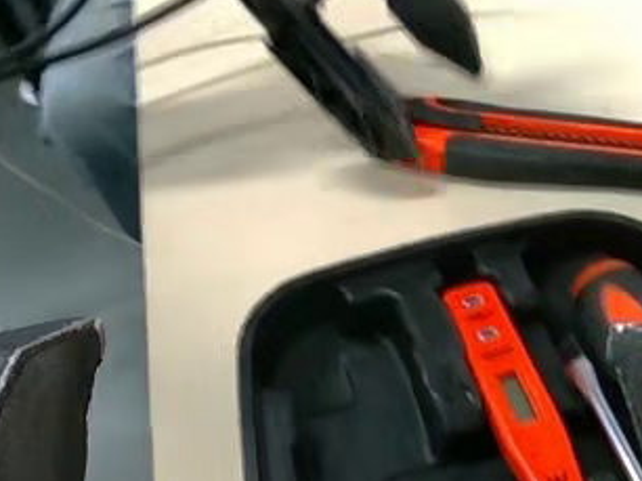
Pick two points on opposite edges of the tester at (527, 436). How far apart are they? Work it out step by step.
Actual size ≈ 1.9 cm
Edge pixels: (502, 449), (563, 420)
Size in the image = √((563 − 502)² + (449 − 420)²) = 68 px
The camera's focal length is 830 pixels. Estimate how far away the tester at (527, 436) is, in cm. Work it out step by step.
Distance from the camera = focal length × actual size ÷ size in the image = 830 × 1.9 ÷ 68 = 23.2 cm
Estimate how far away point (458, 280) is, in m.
0.268
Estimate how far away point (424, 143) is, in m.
0.320
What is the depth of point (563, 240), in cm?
27.2
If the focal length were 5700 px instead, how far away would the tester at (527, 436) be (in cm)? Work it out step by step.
Distance from the camera = focal length × actual size ÷ size in the image = 5700 × 1.9 ÷ 68 = 159.3 cm
